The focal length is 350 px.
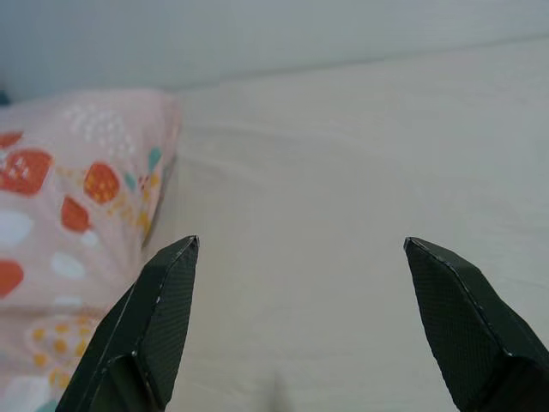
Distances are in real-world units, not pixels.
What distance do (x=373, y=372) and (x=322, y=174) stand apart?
10.55 inches

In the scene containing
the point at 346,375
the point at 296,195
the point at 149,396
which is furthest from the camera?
the point at 296,195

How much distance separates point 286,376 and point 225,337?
0.199 feet

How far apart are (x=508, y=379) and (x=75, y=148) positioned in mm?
327

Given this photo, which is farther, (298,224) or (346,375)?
(298,224)

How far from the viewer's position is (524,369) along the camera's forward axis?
2.60 inches

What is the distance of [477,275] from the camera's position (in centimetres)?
8.3

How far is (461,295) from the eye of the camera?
7.9 centimetres

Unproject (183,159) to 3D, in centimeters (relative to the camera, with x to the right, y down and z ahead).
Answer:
(-13.7, -6.4, 52.4)

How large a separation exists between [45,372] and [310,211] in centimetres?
29.0

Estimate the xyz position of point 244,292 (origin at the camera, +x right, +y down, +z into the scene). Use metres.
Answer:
(-0.027, 0.085, 0.325)

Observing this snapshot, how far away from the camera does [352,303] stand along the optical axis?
303 mm

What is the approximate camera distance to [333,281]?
325mm

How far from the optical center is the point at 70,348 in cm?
22.2

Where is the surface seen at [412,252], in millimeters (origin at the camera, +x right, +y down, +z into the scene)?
(44, 16, 109)

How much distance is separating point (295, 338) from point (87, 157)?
23.7 cm

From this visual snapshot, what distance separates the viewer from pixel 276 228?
397 mm

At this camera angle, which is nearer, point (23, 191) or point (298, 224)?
point (23, 191)

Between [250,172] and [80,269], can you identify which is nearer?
[80,269]

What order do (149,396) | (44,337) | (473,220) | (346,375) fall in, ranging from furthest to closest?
1. (473,220)
2. (346,375)
3. (44,337)
4. (149,396)

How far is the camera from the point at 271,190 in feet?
1.493

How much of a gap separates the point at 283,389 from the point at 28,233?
20.7 centimetres

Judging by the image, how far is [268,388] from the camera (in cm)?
25.4
